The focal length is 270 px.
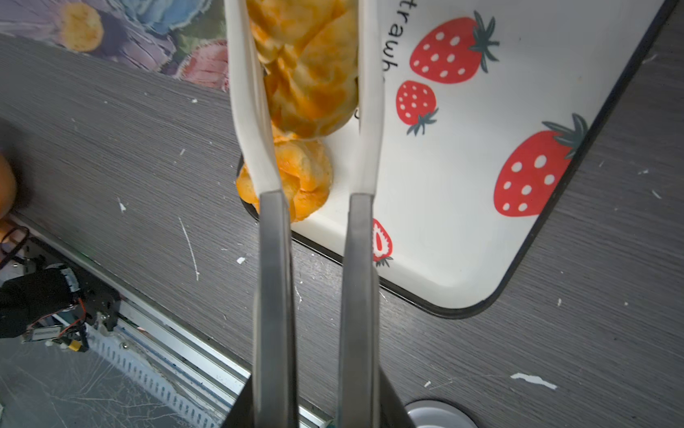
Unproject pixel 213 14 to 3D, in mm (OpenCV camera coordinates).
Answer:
(-101, -145, 205)

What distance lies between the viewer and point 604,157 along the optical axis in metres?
0.224

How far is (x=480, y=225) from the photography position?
24.7 cm

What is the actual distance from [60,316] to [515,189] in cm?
60.8

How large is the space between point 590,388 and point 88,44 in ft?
1.448

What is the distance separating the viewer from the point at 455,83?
23.5cm

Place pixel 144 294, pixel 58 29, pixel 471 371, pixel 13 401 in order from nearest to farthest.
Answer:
1. pixel 58 29
2. pixel 471 371
3. pixel 144 294
4. pixel 13 401

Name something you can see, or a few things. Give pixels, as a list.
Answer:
- pastry (308, 51)

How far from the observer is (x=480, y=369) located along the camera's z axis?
270 mm

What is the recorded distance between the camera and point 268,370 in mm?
61

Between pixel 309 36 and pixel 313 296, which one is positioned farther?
pixel 313 296

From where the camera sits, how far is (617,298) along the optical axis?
0.237 m

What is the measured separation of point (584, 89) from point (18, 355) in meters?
0.878

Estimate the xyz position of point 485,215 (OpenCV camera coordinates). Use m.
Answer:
(0.120, 0.002, 0.245)

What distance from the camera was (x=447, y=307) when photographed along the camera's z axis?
254 mm

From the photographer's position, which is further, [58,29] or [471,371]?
[471,371]

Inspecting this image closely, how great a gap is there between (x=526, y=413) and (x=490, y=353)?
60 mm

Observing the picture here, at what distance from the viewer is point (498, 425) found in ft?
0.899
